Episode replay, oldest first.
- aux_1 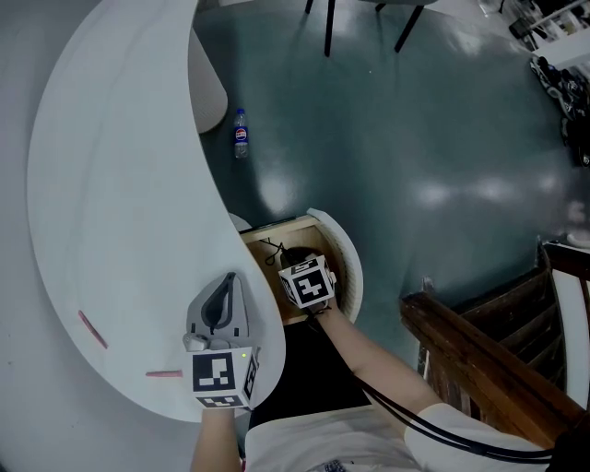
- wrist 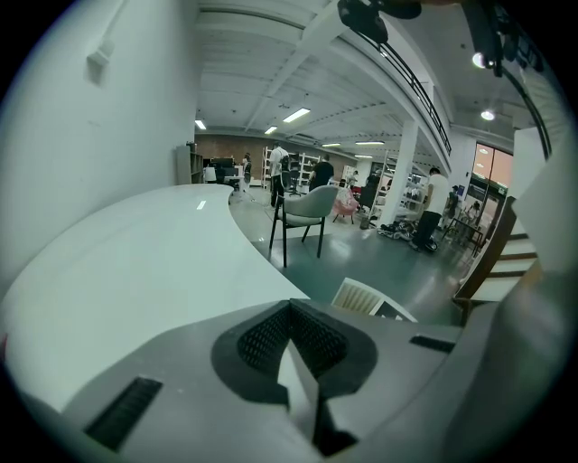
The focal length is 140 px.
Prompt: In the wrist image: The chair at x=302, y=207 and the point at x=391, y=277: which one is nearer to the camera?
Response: The chair at x=302, y=207

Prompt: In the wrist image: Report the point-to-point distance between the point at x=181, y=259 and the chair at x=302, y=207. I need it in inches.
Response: 37.1 in

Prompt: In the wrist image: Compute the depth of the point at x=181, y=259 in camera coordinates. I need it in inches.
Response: 6.2 in

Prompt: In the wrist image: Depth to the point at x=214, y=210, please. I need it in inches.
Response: 13.1 in

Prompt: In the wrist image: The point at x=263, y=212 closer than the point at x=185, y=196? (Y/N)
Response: N

